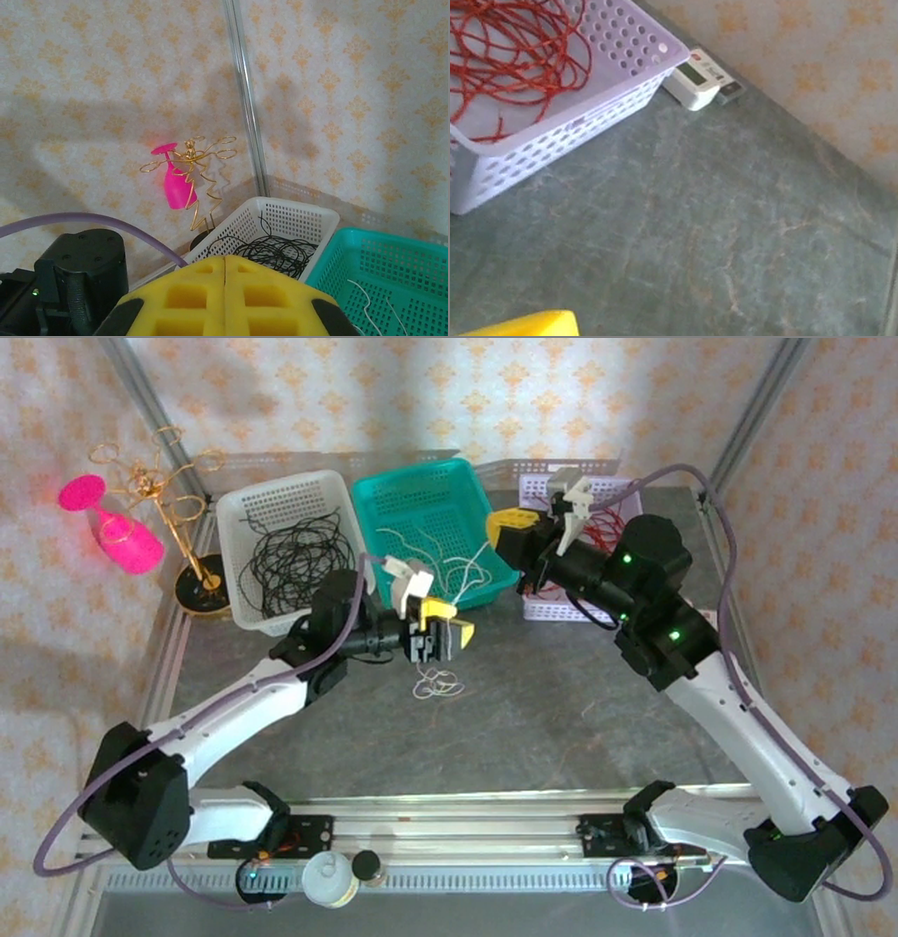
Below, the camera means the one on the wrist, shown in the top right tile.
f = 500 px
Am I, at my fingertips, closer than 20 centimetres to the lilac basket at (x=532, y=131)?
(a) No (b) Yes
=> a
